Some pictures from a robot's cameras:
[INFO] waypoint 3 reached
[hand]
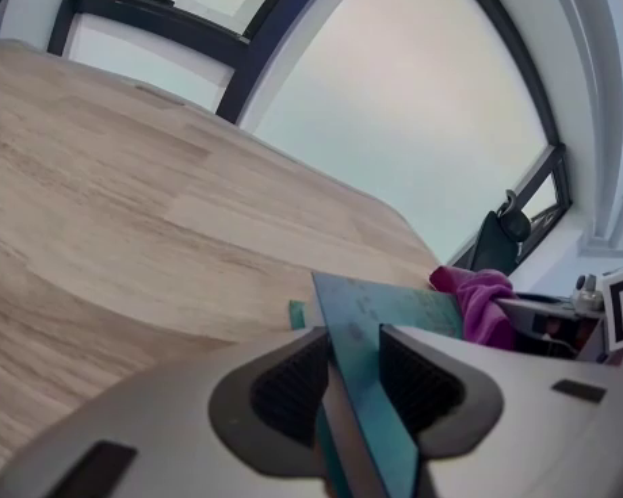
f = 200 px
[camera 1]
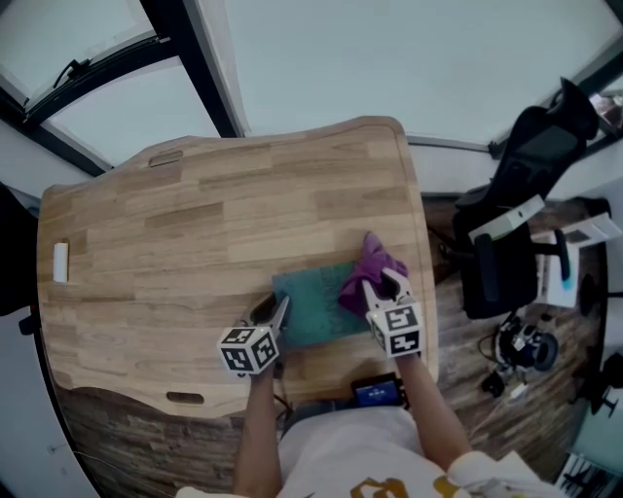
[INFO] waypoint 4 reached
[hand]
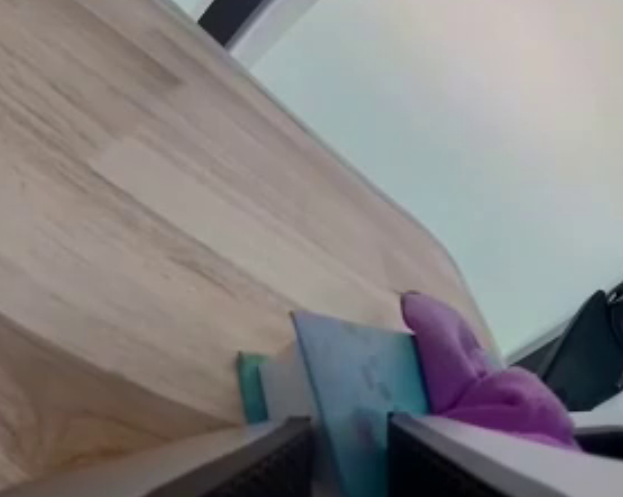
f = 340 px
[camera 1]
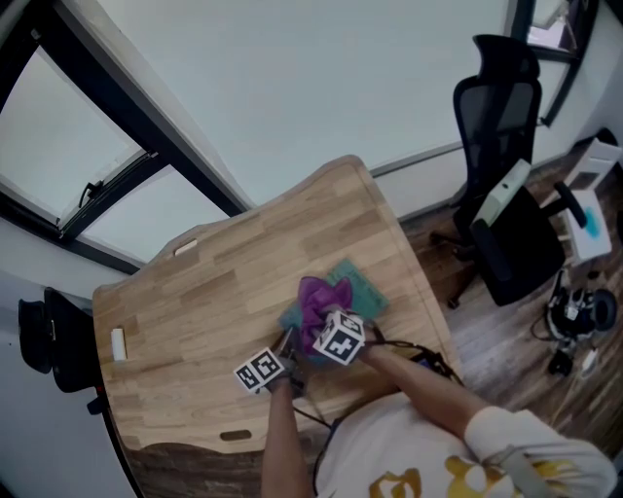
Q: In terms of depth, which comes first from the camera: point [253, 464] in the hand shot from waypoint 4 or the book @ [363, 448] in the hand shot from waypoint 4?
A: point [253, 464] in the hand shot from waypoint 4
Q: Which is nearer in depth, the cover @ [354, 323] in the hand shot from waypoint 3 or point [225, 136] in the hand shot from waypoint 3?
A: It's the cover @ [354, 323] in the hand shot from waypoint 3.
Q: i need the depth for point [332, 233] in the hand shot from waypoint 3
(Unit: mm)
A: Roughly 258 millimetres.
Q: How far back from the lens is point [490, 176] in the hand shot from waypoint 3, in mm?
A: Close to 857 millimetres.
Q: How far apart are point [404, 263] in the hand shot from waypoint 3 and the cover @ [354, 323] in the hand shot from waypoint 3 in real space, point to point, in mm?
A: I'd say 223 millimetres.
